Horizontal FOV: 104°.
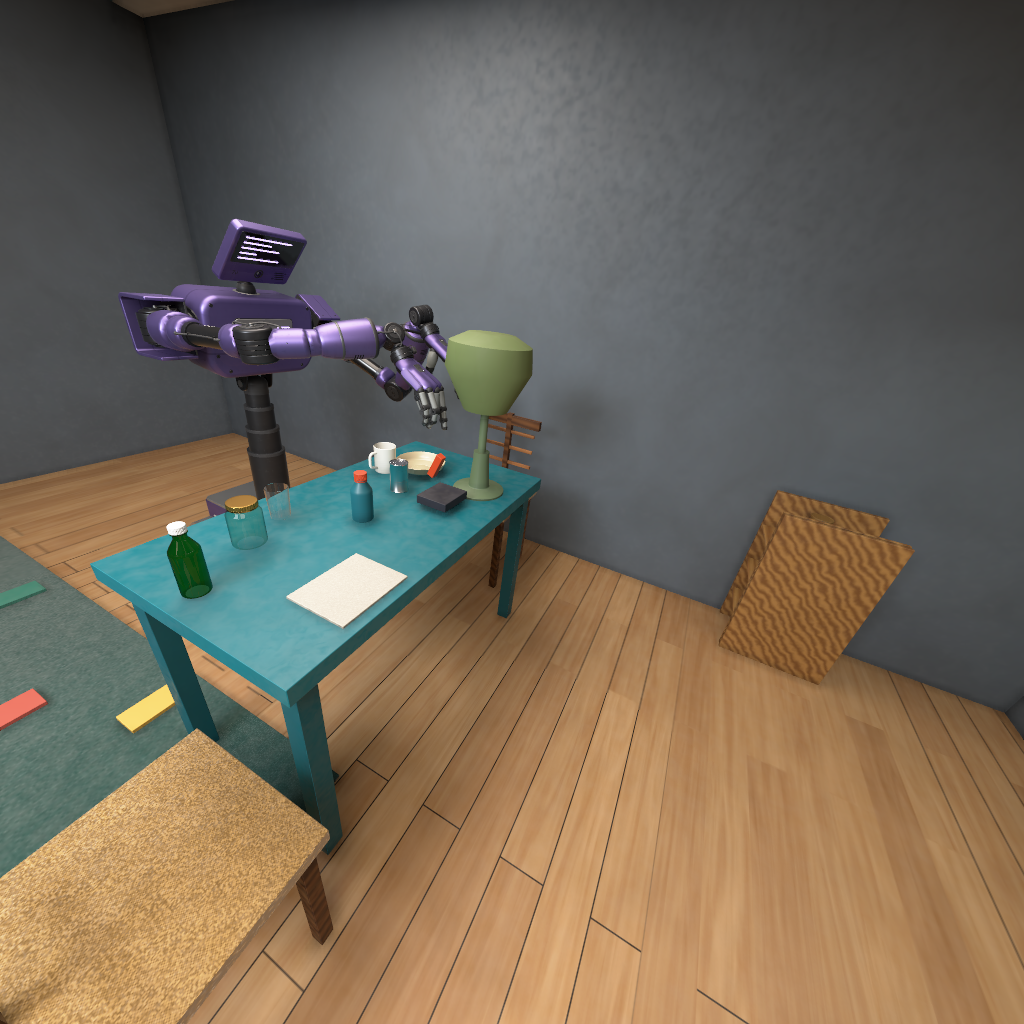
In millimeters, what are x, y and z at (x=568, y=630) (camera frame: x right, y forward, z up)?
(288, 2043, -604)

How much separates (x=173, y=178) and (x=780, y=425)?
4301 mm

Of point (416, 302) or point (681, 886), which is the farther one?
point (416, 302)

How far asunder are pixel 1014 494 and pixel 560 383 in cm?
196.6

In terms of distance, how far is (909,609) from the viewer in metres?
1.920

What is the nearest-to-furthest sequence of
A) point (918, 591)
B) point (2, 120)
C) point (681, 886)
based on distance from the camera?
point (681, 886) < point (918, 591) < point (2, 120)

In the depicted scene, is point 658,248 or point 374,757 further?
point 658,248

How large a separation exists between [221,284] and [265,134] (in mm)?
1135

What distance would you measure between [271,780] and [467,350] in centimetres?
149.1

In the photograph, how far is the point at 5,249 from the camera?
232.3cm

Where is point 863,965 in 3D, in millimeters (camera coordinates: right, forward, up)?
(945, 1077, -1219)

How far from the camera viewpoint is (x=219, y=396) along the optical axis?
3.593 m

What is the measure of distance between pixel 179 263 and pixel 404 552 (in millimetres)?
3541

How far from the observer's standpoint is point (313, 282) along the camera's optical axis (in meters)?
2.722

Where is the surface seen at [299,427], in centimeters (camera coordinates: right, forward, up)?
(-177.8, 335.4, 70.7)

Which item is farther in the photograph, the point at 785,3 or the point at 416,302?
the point at 416,302

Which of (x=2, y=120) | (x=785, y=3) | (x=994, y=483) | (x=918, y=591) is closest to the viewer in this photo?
(x=785, y=3)

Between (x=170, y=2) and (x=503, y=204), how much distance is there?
2.409 meters

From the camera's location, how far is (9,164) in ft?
7.376

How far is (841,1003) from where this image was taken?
1.011 meters

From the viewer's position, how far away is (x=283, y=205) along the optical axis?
259.3cm

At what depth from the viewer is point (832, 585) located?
1.727m

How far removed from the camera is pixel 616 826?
129.6 centimetres
